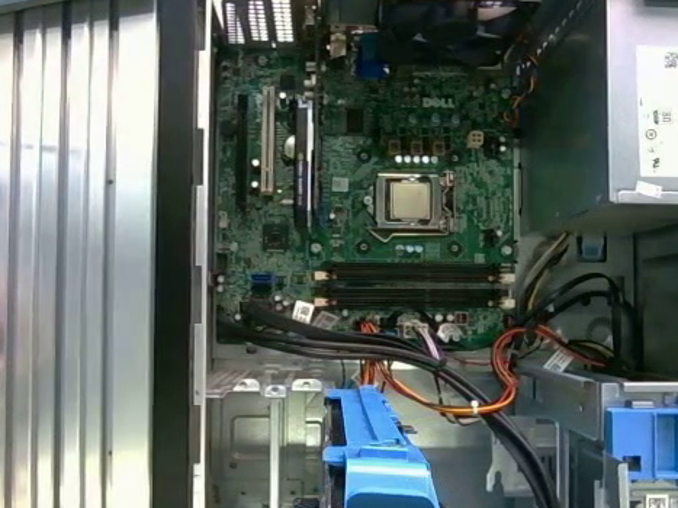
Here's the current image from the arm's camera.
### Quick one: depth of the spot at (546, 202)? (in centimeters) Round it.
about 43 cm

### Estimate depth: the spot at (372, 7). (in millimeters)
about 419 mm

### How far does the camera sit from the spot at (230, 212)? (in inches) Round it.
about 18 in

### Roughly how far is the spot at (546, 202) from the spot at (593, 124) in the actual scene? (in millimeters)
about 84 mm

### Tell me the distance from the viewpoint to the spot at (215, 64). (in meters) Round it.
about 0.48 m

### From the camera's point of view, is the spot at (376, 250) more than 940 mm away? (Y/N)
N

